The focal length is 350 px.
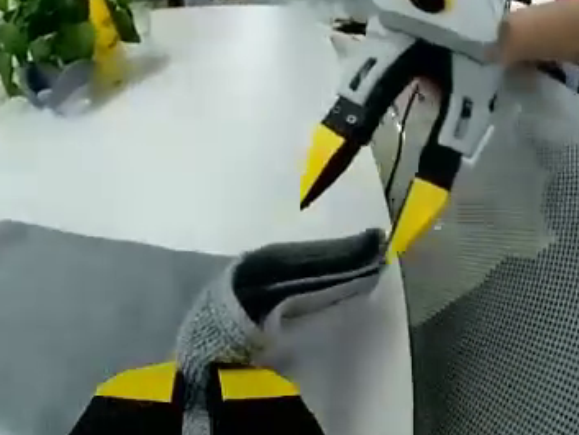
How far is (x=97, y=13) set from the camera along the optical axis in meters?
0.470

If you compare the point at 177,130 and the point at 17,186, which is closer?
the point at 17,186

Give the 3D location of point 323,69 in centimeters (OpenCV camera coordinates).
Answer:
(8.2, -30.1, 67.5)

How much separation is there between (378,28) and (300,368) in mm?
225

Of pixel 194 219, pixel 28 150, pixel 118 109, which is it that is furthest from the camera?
pixel 118 109

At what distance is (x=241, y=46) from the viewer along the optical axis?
788 mm

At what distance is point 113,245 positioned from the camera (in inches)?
10.76

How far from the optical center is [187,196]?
0.336 m

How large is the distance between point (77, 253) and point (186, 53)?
0.639 m

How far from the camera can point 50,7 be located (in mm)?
418

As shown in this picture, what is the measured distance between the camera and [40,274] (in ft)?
0.774

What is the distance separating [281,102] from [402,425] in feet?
1.533

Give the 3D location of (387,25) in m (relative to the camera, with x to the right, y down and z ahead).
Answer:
(0.068, -0.117, 0.189)

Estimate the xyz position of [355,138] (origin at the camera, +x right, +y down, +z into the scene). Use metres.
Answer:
(0.040, -0.045, 0.200)

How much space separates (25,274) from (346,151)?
0.275m

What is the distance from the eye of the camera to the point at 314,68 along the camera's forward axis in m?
0.681

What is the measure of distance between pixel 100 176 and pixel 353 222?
279mm

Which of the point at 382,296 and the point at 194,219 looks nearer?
the point at 382,296

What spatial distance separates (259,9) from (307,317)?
4.910 feet

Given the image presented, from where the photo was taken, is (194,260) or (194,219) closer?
(194,260)

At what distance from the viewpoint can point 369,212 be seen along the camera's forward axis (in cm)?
34.3

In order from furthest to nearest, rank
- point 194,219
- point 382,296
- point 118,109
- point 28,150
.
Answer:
point 118,109 > point 28,150 > point 194,219 > point 382,296

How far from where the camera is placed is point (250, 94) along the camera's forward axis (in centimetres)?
54.3
